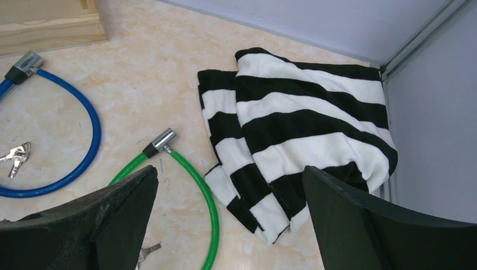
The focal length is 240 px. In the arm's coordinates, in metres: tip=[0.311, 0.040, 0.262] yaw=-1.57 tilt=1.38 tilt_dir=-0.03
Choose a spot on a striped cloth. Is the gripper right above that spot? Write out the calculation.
Striped cloth: pixel (295, 115)
Spot straight below the gripper: (208, 229)
Error right in the picture ≈ 0.127 m
Error up in the picture ≈ 0.169 m
Picture right, in the arm's axes = (cos(yaw), sin(yaw)) = (cos(-1.57), sin(-1.57)) = (0.001, -1.000)
Picture up, in the arm's axes = (-sin(yaw), cos(yaw)) = (1.000, 0.001)
Move = error right · picture right + error up · picture up = 0.127 · (0.001, -1.000) + 0.169 · (1.000, 0.001) = (0.169, -0.127) m
Target = tip + move = (0.311, 0.040) + (0.169, -0.127) = (0.480, -0.087) m
Length of the move = √(0.169² + (-0.127)²) = 0.211 m
Lined up (within 0.02 m)? 0.211 ≥ 0.02, so no
